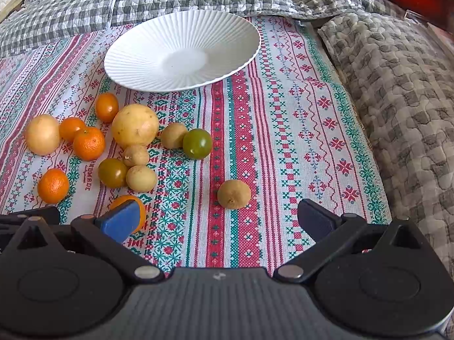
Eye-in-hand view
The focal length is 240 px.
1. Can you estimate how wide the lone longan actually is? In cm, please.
I'd say 2.9 cm.
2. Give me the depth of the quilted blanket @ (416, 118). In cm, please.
Maybe 19.3 cm.
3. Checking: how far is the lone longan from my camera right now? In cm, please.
Close to 19.1 cm.
